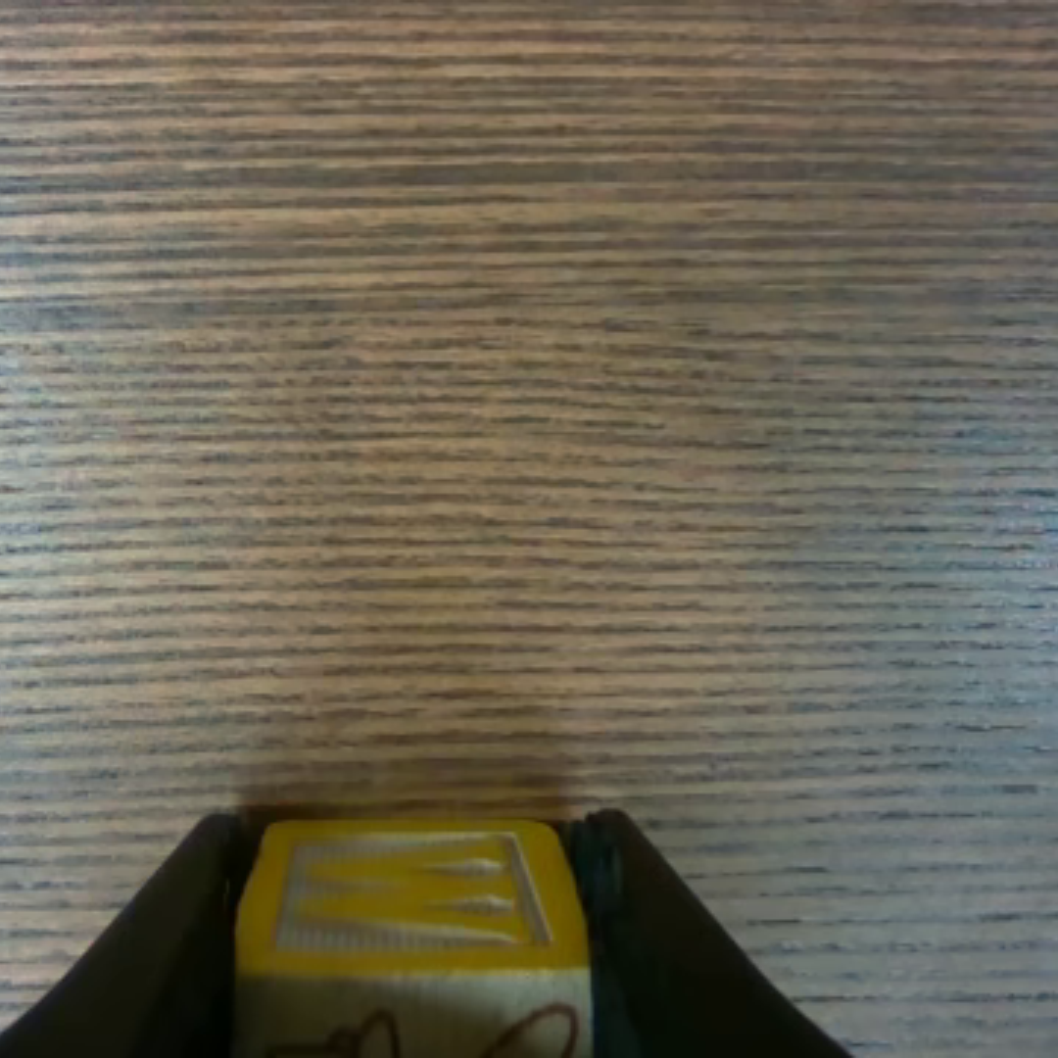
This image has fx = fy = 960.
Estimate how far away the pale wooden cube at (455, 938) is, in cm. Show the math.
Actual size ≈ 2.7 cm
Edges: (239, 938), (583, 938)
Size in pixels = 583 − 239 = 344 px
Distance from the camera = focal length × actual size ÷ size in pixels = 960 × 2.7 ÷ 344 = 7.5 cm
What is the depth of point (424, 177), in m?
0.094
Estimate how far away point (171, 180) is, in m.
0.094
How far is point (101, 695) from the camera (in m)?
0.098
